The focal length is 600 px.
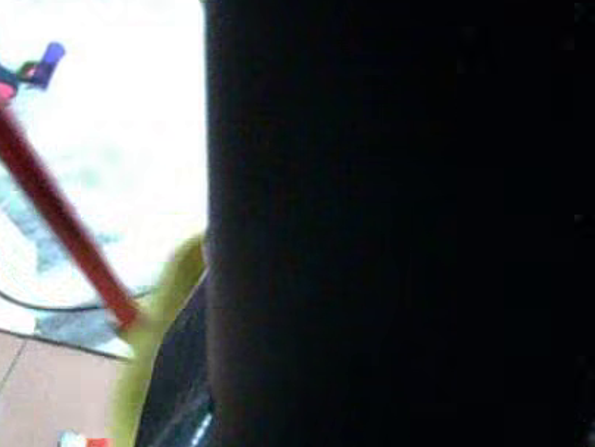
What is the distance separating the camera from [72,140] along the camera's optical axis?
1143mm

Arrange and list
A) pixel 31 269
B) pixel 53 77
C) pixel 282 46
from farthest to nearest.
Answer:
pixel 53 77 > pixel 31 269 > pixel 282 46

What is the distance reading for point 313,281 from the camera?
0.061 metres

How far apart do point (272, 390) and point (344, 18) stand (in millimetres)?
42

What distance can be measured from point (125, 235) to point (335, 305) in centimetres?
98.7

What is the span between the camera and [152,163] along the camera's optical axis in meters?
1.122

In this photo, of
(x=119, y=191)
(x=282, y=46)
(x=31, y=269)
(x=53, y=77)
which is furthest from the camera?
(x=53, y=77)

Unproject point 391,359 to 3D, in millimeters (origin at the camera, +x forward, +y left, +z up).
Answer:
(63, -10, -14)

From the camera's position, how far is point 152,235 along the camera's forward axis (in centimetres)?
100.9

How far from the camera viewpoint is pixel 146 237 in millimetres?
1006

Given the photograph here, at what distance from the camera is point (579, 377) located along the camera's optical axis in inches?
2.54

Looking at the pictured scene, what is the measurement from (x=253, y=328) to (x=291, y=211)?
0.65 inches

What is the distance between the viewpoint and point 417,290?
59mm

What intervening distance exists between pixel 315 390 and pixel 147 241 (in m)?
0.966

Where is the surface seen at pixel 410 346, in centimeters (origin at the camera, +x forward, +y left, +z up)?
(6.2, -1.1, -1.2)

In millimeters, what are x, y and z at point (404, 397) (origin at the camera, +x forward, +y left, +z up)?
(65, -11, -18)

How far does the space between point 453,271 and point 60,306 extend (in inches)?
36.78

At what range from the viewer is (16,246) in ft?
3.160

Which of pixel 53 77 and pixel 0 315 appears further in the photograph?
pixel 53 77

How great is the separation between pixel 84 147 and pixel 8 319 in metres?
0.385

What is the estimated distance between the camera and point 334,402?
6.8 centimetres

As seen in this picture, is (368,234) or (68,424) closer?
(368,234)

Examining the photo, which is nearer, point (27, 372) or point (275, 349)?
point (275, 349)
